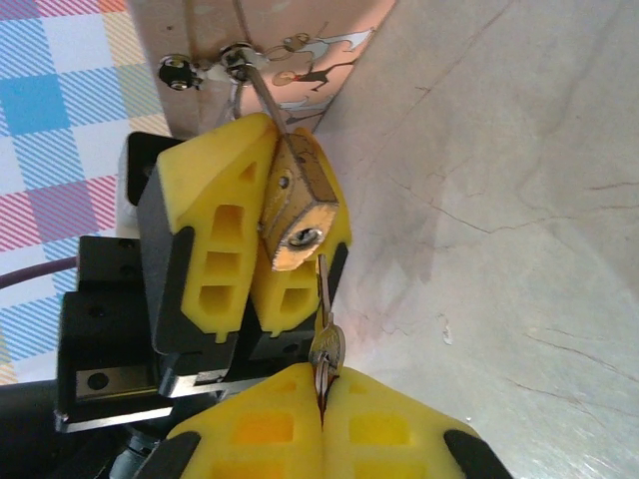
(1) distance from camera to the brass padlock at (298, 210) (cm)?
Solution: 9.7 centimetres
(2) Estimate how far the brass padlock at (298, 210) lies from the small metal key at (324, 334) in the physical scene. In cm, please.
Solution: 3.1 centimetres
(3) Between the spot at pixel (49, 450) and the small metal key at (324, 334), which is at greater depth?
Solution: the spot at pixel (49, 450)
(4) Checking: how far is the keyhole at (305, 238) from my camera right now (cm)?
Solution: 10.4 centimetres
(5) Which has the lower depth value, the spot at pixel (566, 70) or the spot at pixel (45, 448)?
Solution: the spot at pixel (566, 70)
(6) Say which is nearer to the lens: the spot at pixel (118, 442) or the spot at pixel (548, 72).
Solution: the spot at pixel (548, 72)
